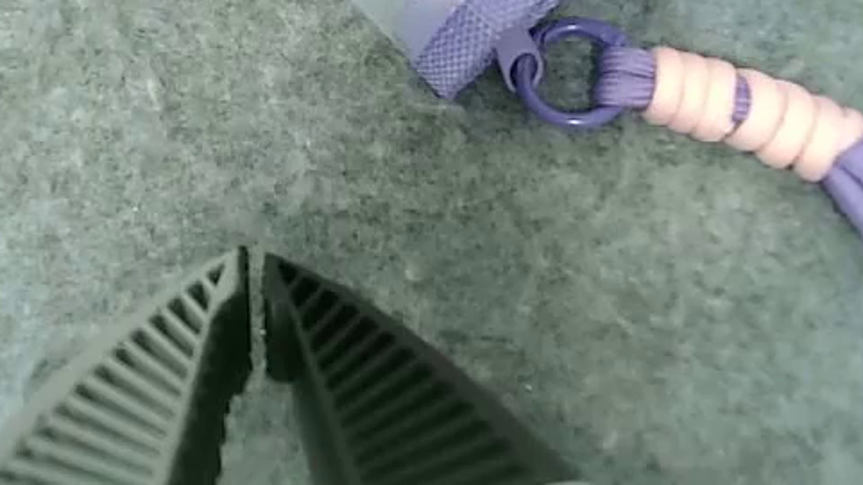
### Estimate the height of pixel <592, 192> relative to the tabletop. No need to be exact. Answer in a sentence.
Pixel <592, 192> is 0 cm above the tabletop.

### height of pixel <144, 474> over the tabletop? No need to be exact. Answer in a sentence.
Measured up from the tabletop, pixel <144, 474> is at 7 cm.

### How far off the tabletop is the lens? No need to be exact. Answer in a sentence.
The camera is 16 cm above the tabletop.

